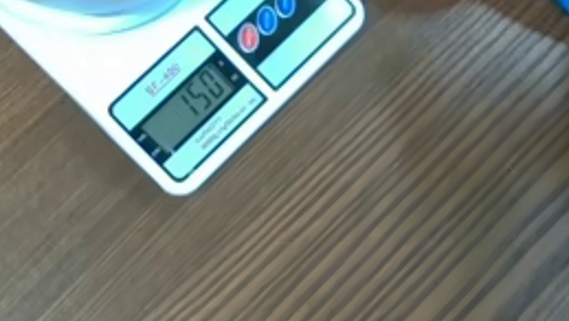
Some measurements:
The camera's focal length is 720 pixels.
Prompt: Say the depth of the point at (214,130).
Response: 37.9 cm

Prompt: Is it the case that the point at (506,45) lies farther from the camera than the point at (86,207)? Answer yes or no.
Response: Yes

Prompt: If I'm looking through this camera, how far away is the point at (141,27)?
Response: 37.9 cm

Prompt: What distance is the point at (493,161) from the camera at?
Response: 41.7 cm

